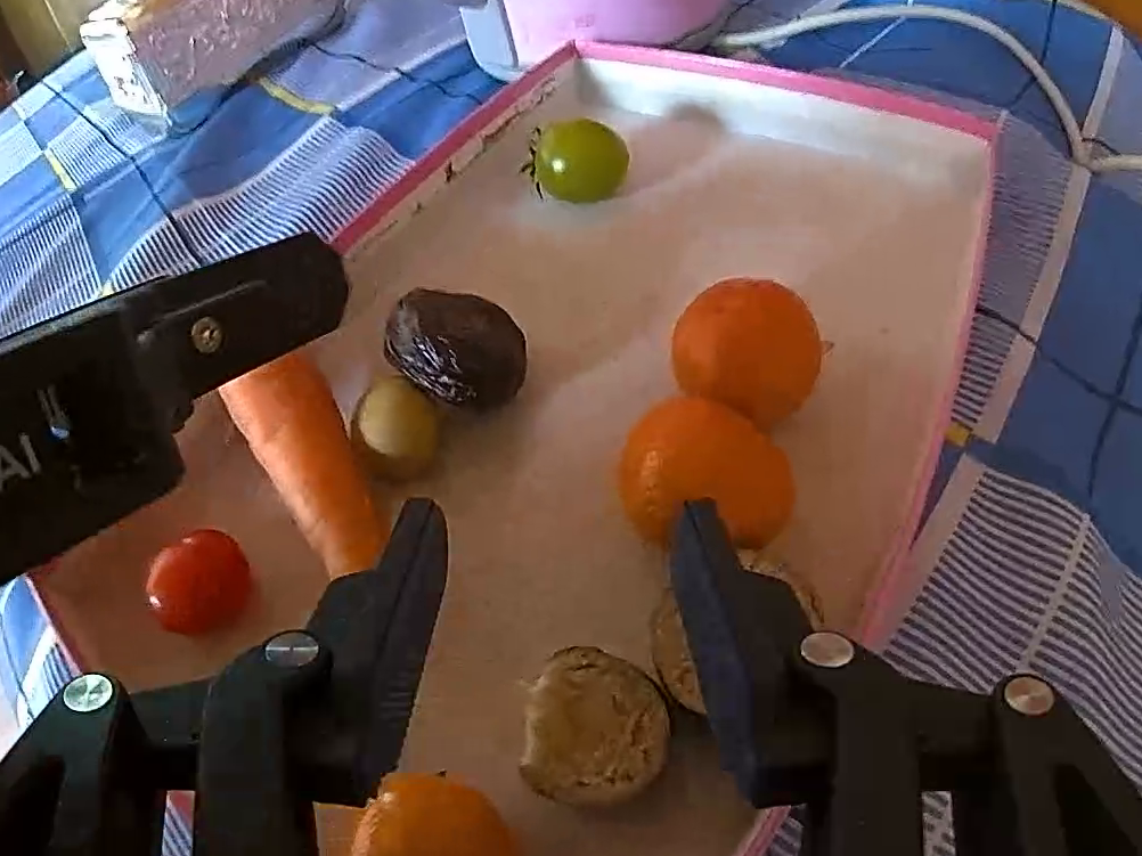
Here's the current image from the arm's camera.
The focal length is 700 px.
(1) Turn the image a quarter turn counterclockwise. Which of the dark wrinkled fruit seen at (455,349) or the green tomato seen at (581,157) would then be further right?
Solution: The dark wrinkled fruit.
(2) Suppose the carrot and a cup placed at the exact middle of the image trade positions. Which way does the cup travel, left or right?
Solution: Left.
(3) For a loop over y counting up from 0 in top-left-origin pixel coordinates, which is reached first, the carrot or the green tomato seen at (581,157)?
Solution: The green tomato.
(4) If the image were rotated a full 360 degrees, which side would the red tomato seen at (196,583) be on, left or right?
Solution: Left.
